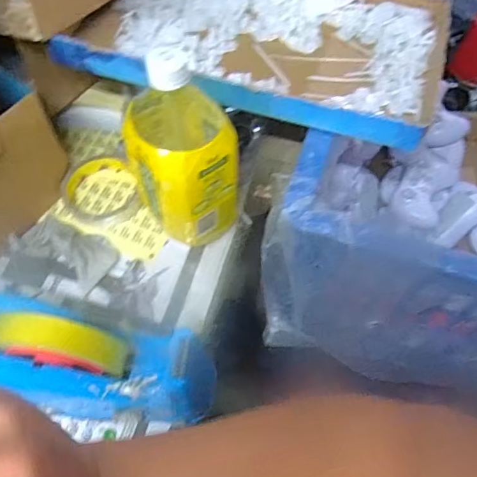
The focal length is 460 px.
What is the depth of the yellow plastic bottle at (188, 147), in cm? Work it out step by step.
Edges: (147, 54), (221, 236)
Actual size ≈ 17.9 cm
Size in pixels = sqrt((221 - 147)^2 + (236 - 54)^2) = 196 px
Depth = focal length * actual size / size in pixels = 460 * 17.9 / 196 = 42.0 cm
